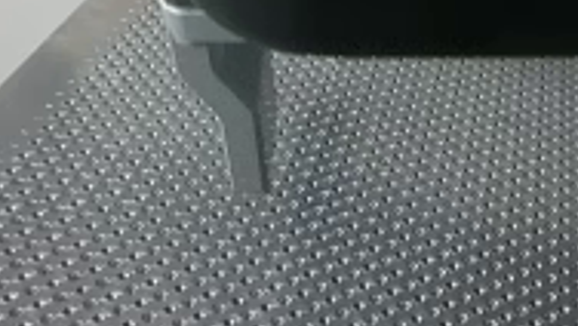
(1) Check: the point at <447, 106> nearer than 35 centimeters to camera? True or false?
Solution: false
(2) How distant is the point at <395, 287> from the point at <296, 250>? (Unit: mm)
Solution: 77
